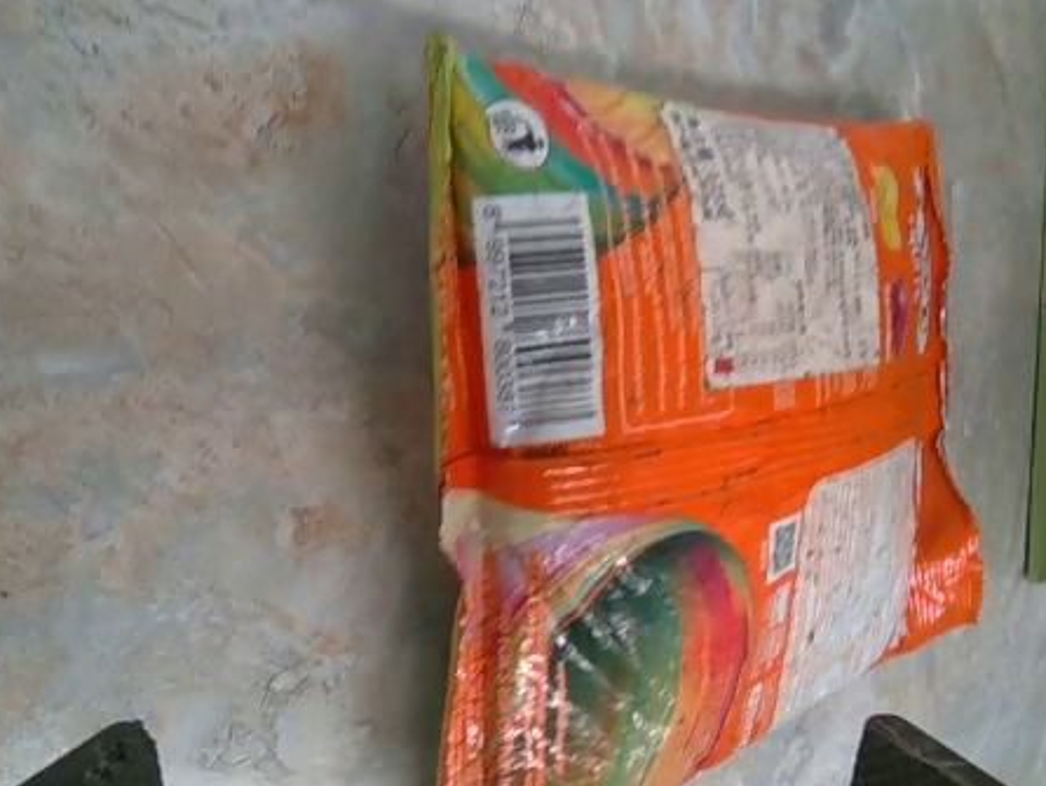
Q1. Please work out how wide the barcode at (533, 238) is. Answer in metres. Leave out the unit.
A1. 0.017

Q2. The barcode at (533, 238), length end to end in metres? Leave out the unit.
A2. 0.036

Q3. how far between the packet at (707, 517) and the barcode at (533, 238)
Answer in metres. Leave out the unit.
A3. 0.056

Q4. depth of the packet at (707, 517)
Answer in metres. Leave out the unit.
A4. 0.155

